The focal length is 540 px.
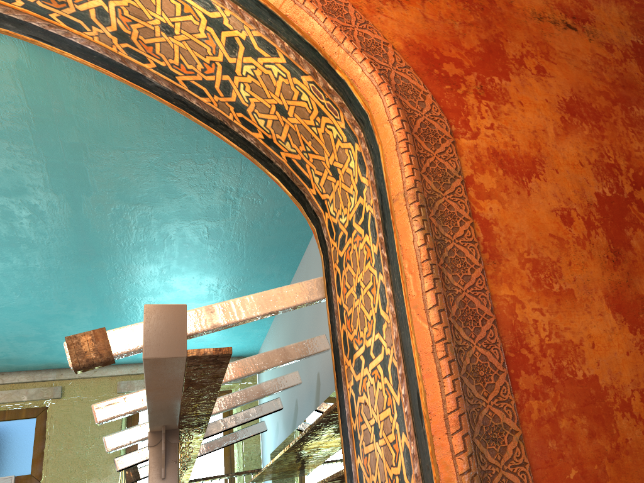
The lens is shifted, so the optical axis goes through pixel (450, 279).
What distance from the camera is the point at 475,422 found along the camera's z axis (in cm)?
193

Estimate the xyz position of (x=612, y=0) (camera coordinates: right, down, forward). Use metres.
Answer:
(1.08, -1.93, 3.70)

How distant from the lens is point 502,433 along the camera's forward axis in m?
1.97

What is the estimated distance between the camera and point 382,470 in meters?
2.31

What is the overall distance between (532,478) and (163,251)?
501 cm

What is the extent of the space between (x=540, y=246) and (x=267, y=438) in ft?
23.4

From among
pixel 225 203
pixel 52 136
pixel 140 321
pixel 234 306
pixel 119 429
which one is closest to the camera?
pixel 234 306

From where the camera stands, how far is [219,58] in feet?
9.21

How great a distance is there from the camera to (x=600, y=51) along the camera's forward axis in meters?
3.43

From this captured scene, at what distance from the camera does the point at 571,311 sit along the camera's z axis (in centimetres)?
239

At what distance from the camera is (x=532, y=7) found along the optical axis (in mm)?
3289

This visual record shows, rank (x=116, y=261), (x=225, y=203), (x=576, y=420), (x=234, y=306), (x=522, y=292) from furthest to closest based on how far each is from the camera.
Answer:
1. (x=116, y=261)
2. (x=225, y=203)
3. (x=234, y=306)
4. (x=522, y=292)
5. (x=576, y=420)

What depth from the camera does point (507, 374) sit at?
2.09 metres

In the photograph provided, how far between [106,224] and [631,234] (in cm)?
466

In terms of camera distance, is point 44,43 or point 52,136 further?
point 52,136

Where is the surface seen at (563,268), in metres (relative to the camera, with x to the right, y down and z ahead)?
(0.52, -0.05, 2.48)

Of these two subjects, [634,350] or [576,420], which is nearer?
[576,420]

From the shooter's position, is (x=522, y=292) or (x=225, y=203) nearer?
(x=522, y=292)

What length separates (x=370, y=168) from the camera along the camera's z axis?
248 cm

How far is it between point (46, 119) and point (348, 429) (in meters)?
3.10

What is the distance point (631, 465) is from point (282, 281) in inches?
217

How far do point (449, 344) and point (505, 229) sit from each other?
70cm

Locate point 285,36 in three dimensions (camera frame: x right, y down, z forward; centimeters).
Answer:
(-80, -115, 252)
